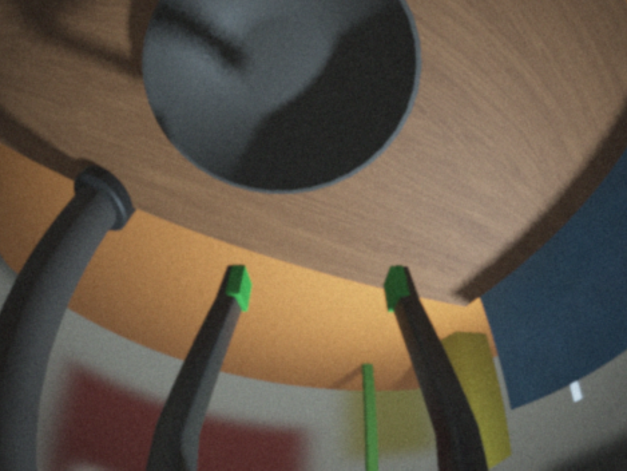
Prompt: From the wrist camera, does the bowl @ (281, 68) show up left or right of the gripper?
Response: I'm going with left.

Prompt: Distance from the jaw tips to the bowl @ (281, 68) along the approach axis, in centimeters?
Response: The bowl @ (281, 68): 11.6 cm.

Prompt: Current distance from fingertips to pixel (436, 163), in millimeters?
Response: roughly 157 mm

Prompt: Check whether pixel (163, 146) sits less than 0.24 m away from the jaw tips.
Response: Yes.

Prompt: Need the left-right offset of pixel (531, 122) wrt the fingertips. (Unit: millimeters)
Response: 200 mm to the right.

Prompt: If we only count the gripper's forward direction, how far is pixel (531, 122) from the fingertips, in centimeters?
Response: 11.6 cm ahead.

